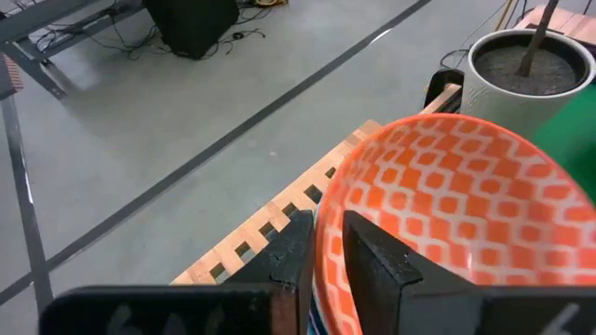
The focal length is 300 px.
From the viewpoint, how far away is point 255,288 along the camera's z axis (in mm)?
36

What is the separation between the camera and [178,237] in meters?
1.40

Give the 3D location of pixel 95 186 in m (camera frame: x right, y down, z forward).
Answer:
(-1.148, 0.089, 1.674)

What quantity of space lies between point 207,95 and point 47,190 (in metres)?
1.07

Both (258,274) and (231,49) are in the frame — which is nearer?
(258,274)

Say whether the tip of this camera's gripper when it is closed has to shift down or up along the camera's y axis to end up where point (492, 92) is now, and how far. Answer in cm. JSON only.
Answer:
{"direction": "up", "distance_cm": 11.1}

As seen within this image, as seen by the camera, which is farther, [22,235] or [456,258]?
[22,235]

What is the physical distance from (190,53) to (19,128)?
1315mm

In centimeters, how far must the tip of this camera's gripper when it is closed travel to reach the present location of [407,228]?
6.4

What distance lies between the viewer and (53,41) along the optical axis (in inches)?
87.39

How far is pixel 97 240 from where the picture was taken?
4.836 feet

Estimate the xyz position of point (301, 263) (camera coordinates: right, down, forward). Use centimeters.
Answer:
(0.0, 2.1, 6.7)

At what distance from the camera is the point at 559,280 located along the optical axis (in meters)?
0.13

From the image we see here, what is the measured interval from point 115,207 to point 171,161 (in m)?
0.37

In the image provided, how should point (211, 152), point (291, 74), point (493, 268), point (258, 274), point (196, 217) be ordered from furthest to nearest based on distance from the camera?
1. point (291, 74)
2. point (211, 152)
3. point (196, 217)
4. point (493, 268)
5. point (258, 274)

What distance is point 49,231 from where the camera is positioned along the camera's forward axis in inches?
61.68

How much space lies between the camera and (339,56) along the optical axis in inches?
74.78

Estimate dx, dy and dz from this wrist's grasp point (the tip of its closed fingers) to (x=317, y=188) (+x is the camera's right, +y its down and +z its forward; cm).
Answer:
(0.5, -0.2, 17.7)

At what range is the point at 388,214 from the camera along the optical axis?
15.2 cm

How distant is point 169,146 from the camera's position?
5.676 feet

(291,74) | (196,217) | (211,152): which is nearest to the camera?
(196,217)

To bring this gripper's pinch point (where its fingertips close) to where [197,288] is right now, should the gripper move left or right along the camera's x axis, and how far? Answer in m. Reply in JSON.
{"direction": "left", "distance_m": 0.022}

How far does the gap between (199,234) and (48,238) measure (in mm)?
852

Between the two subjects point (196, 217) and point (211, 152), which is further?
point (211, 152)

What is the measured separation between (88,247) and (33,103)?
1519 millimetres

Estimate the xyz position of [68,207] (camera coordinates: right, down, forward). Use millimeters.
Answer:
(-1267, 199, 1629)

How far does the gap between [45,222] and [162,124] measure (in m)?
0.81
